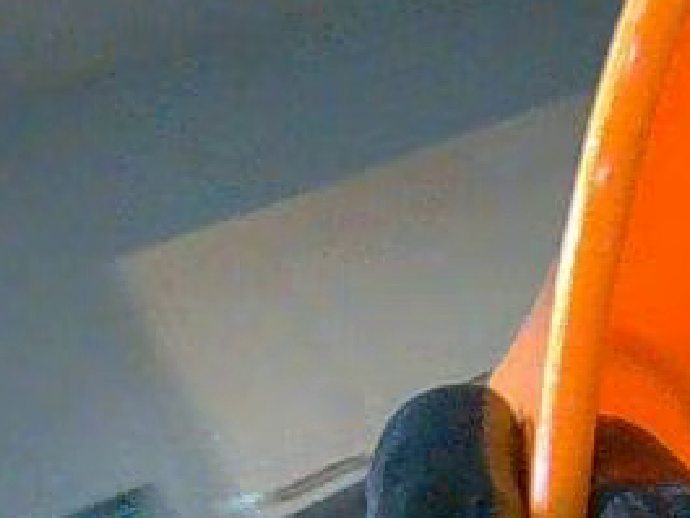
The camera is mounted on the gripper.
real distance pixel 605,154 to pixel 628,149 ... 2 mm
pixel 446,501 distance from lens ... 70 mm
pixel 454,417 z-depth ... 80 mm
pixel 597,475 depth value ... 74 mm
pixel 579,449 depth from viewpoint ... 73 mm
